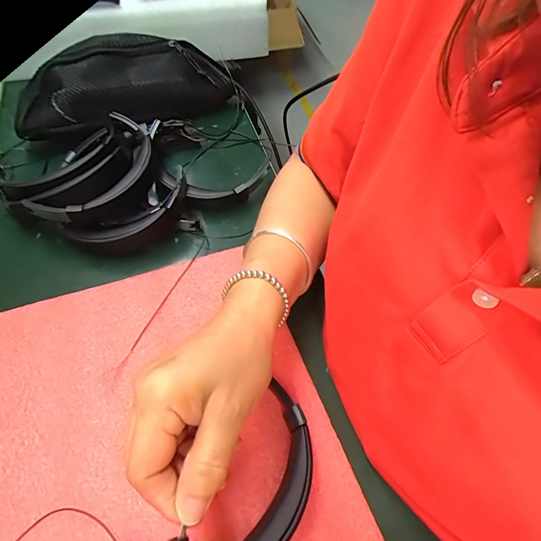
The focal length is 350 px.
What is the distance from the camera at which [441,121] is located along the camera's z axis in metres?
0.190

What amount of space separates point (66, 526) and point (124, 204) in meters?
0.263

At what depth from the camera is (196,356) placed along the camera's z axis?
7.19 inches

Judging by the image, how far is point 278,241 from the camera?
26.7cm

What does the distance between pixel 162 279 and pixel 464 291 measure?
0.262 metres

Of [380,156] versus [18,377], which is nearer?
[380,156]

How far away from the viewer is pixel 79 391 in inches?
11.20

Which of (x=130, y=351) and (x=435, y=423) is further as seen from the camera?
(x=130, y=351)

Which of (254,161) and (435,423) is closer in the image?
(435,423)

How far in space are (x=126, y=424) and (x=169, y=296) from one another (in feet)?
0.377

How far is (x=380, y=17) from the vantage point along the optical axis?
21.5 cm

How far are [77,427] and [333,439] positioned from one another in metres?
0.198

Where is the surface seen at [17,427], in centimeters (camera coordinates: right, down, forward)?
(-19.4, 12.0, 26.9)

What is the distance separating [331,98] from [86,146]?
0.275m

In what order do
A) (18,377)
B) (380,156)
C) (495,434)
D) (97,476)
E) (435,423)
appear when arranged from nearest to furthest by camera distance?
(495,434)
(435,423)
(380,156)
(97,476)
(18,377)

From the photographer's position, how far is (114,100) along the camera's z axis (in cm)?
40.8

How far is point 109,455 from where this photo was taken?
262 millimetres

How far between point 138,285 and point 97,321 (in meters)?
0.047

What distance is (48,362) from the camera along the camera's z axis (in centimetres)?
29.6

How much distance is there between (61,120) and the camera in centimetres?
39.7

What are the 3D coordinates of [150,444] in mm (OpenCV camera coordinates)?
(-56, 82, 165)

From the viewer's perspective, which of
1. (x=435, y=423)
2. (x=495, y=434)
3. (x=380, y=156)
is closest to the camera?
(x=495, y=434)

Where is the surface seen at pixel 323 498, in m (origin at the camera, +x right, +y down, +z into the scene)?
(0.038, 0.165, 0.254)
